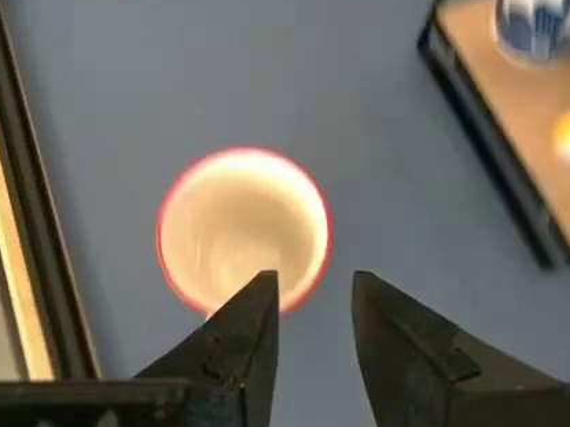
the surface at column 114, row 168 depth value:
34 centimetres.
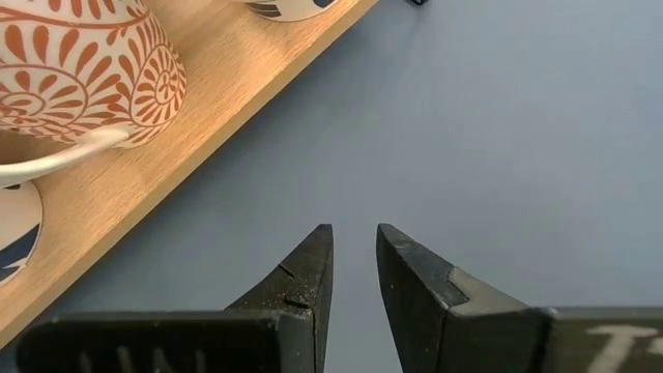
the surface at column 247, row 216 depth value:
20 centimetres.
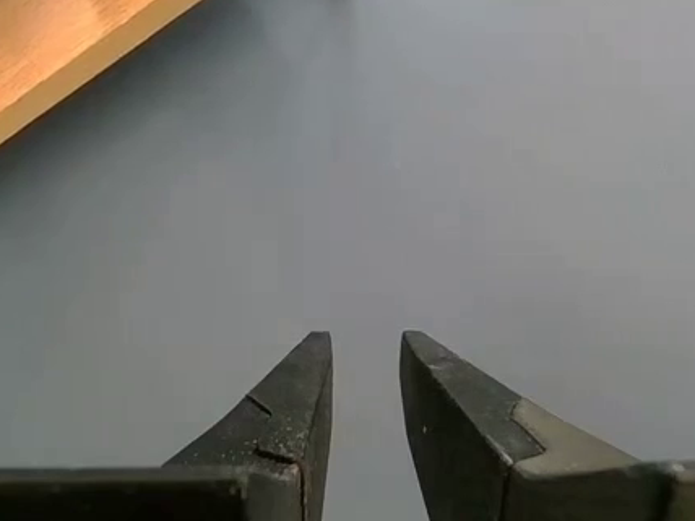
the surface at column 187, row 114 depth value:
22 centimetres.
